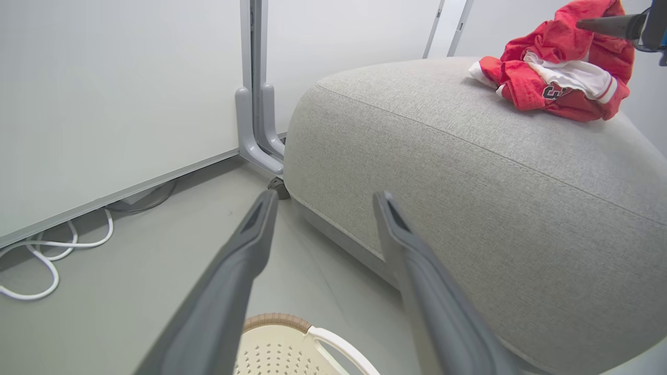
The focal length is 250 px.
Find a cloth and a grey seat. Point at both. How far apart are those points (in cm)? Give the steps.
Cloth: at (561, 71), depth ≈ 32.1 cm
Grey seat: at (529, 189), depth ≈ 25.8 cm
Gap across the image ≈ 18.3 cm
Depth gap = 32.1 - 25.8 = 6.3 cm
Straight-line distance = √(gap across the image² + depth gap²) = √(18.3² + 6.3²) = 19.4 cm
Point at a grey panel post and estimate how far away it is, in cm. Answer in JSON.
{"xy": [251, 151], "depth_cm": 70.4}
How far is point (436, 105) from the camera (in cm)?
33.6
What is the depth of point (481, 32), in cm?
119.0
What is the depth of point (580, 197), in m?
0.240
